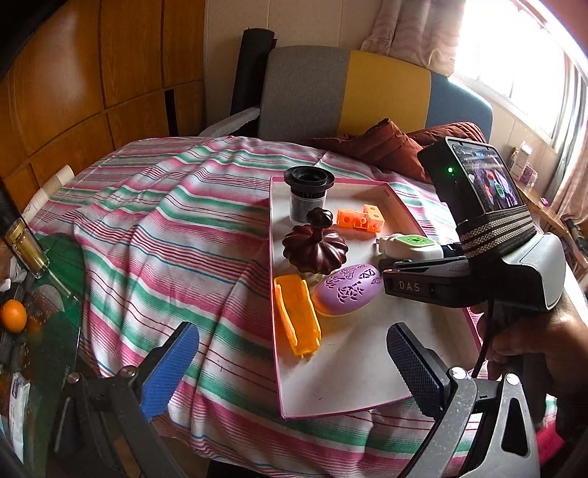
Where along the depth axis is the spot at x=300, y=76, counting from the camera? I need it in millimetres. Approx. 760 millimeters
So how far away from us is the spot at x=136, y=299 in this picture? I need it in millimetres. Approx. 188 millimeters
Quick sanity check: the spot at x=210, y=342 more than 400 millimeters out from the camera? No
